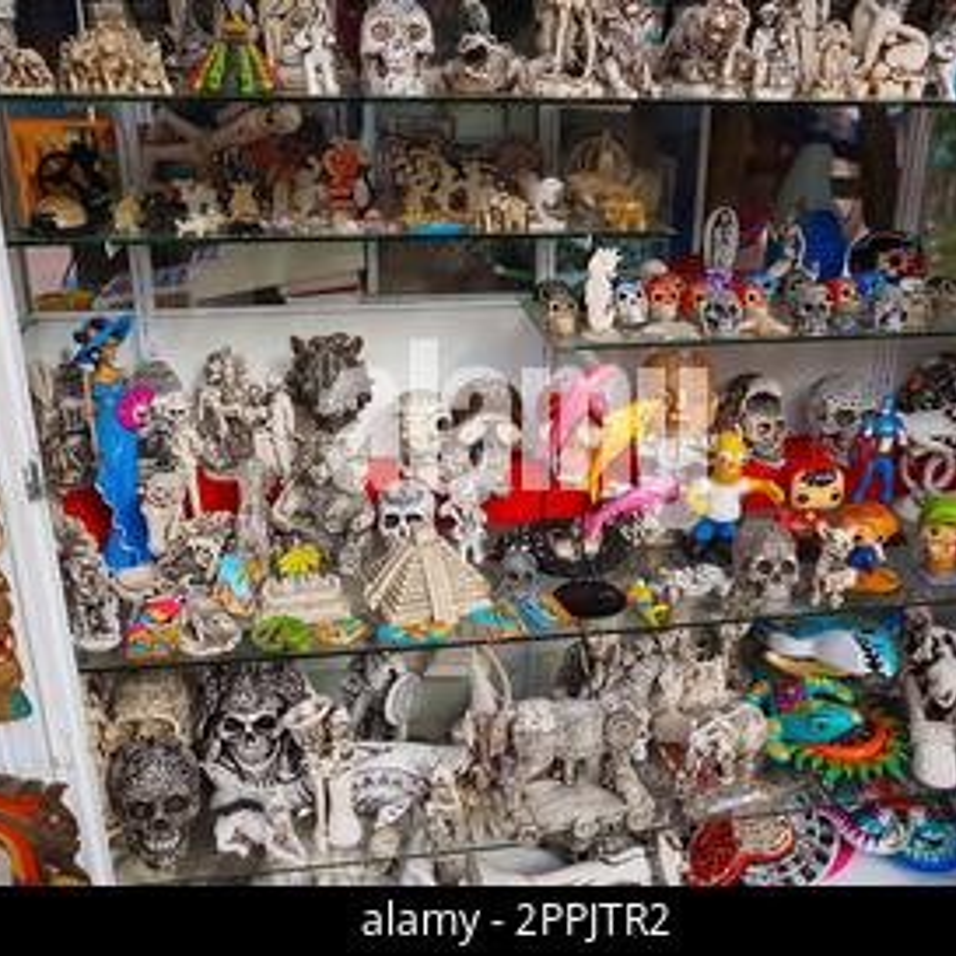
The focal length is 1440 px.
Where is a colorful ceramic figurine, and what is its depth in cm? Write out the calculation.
Position in the image: (113, 442)
Edge pixels: (99, 320), (127, 569)
Size in the image = sqrt((127 - 99)^2 + (569 - 320)^2) = 251 px
Physical size ≈ 23.1 cm
Distance from the camera = focal length * physical size / size in the image = 1440 * 23.1 / 251 = 132.5 cm
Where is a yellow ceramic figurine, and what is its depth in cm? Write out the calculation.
Position in the image: (723, 499)
Edge pixels: (702, 558), (740, 435)
Size in the image = sqrt((740 - 702)^2 + (558 - 435)^2) = 129 px
Physical size ≈ 12.8 cm
Distance from the camera = focal length * physical size / size in the image = 1440 * 12.8 / 129 = 142.9 cm
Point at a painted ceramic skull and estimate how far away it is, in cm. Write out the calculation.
Position in the image: (155, 800)
Edge pixels: (148, 740), (162, 866)
Size in the image = sqrt((162 - 148)^2 + (866 - 740)^2) = 127 px
Physical size ≈ 11.5 cm
Distance from the camera = focal length * physical size / size in the image = 1440 * 11.5 / 127 = 130.4 cm
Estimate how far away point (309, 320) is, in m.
1.42
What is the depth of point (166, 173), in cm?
130.7
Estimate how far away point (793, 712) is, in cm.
150.5
